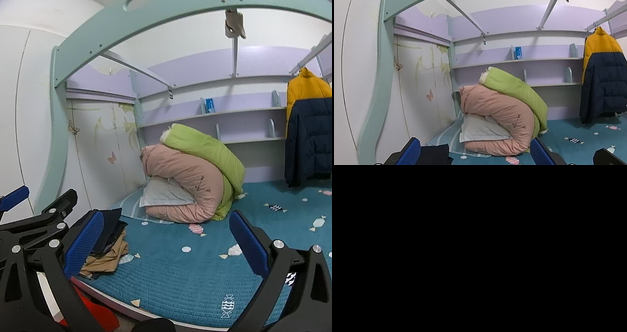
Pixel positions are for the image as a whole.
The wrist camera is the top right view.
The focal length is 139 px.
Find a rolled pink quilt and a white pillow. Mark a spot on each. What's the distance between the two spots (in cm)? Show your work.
Rolled pink quilt: pixel (497, 116), depth ≈ 87.0 cm
White pillow: pixel (481, 130), depth ≈ 89.1 cm
Difference across the image ≈ 13.6 cm
Depth difference = 89.1 − 87.0 = 2.1 cm
Straight-line distance = √(difference across the image² + depth difference²) = √(13.6² + 2.1²) = 13.8 cm
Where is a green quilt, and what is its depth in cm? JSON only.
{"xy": [515, 91], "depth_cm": 92.1}
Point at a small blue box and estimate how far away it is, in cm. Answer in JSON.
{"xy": [517, 53], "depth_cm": 120.1}
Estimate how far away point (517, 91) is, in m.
0.926
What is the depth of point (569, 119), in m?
1.209
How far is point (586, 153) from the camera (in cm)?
63.7
